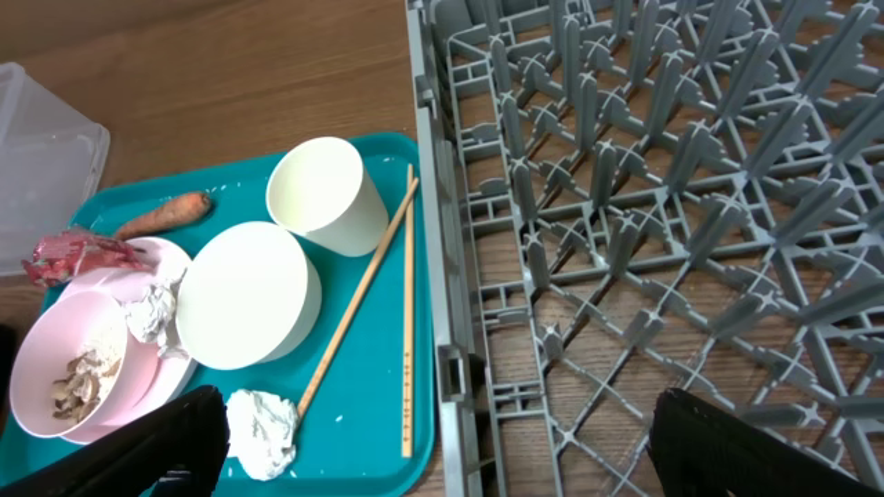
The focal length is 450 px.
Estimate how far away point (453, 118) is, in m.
0.397
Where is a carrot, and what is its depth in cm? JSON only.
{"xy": [183, 211], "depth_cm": 43.4}
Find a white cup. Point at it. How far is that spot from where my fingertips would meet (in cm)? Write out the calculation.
Where the fingertips would meet: pixel (437, 411), depth ≈ 9.5 cm
White cup: pixel (323, 199), depth ≈ 36.5 cm
Forward = object depth - fingertip depth = 36.5 - 9.5 = 27.0 cm
Right of the fingertips ≈ -9.3 cm
Down from the fingertips ≈ -7.3 cm
Total distance = √(forward² + right² + down²) = √(27.0² + (-9.3)² + (-7.3)²) = 29.5 cm
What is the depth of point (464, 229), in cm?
34.3
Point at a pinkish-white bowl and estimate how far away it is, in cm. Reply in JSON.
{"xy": [90, 311], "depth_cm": 41.5}
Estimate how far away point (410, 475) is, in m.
0.301
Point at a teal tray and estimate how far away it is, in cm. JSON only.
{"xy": [351, 463], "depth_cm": 32.7}
